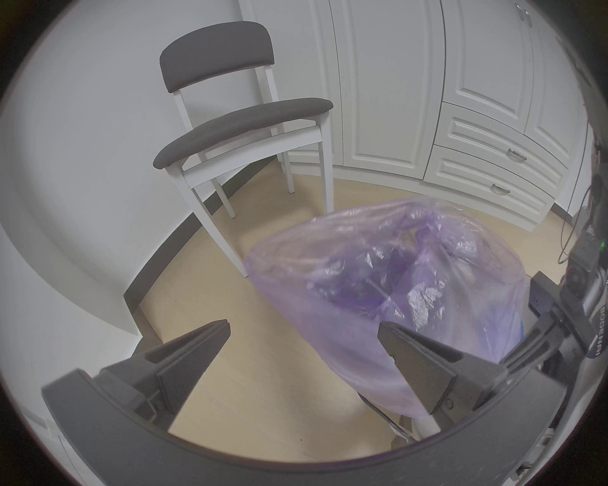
- Verify: point (158,283) has smaller depth from the camera than point (307,364). Return a boolean.
- False
- Verify: point (288,112) has smaller depth from the camera than point (238,310). Return a boolean.
- True
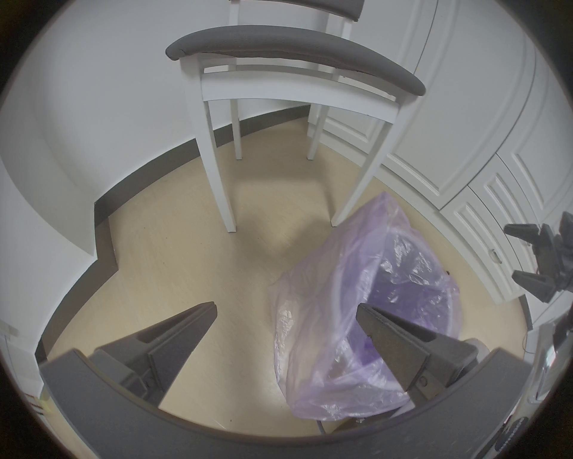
- Verify: point (255,164) has smaller depth from the camera than point (263,260). Return a boolean.
- False
- Verify: point (240,234) has smaller depth from the camera than point (245,124). Return a boolean.
- True
